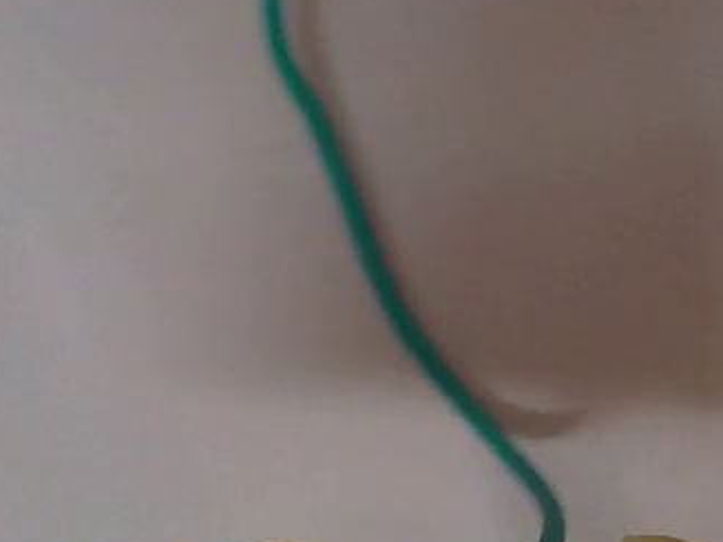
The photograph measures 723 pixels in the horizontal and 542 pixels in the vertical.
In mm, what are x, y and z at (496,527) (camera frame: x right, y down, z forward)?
(19, 36, 120)

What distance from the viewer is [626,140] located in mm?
111

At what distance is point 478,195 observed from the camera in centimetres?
11.7

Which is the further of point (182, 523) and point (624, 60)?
point (182, 523)

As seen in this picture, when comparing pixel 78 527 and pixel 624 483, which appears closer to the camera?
pixel 624 483

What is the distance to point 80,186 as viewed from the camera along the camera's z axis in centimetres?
13.3

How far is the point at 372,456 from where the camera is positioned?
124 millimetres

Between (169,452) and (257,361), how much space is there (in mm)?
20

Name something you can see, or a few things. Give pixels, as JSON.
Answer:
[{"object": "single green cable", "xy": [405, 324]}]

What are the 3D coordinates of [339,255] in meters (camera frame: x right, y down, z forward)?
(-0.003, -0.002, 0.123)

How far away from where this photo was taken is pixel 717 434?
11.1 centimetres

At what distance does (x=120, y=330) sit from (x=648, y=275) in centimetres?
7.6

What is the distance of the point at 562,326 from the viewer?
11.5 centimetres

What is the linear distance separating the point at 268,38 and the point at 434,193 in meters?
0.03

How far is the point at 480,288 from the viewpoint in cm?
11.8

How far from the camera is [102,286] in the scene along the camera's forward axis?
0.13 m

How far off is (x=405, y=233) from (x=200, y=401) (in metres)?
0.04

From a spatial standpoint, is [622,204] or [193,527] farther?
[193,527]
